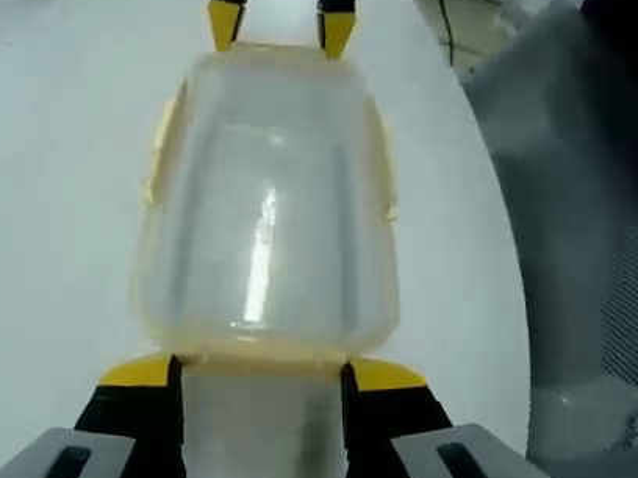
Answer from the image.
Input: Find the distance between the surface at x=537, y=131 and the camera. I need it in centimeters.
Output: roughly 27.6 cm
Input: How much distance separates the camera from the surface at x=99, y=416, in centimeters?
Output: roughly 5.9 cm
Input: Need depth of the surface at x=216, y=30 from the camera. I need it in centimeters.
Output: roughly 17.3 cm
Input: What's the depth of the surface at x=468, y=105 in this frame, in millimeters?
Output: roughly 317 mm
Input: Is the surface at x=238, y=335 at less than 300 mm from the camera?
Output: yes
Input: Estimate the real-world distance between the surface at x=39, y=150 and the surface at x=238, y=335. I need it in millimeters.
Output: roughly 226 mm
